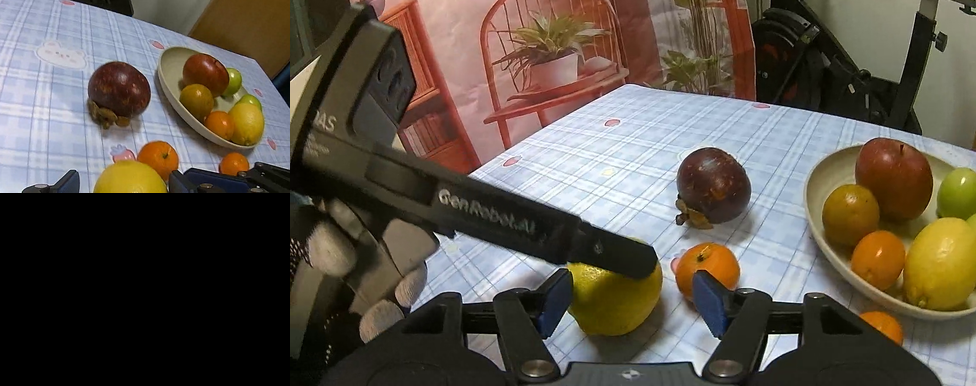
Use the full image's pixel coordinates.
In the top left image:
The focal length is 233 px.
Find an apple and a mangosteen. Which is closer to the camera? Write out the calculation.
Apple: at (205, 75), depth ≈ 28.0 cm
Mangosteen: at (118, 94), depth ≈ 19.9 cm
Depths: 19.9 < 28.0
Answer: mangosteen
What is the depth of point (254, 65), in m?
0.59
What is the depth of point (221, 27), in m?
0.61
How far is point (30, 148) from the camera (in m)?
0.18
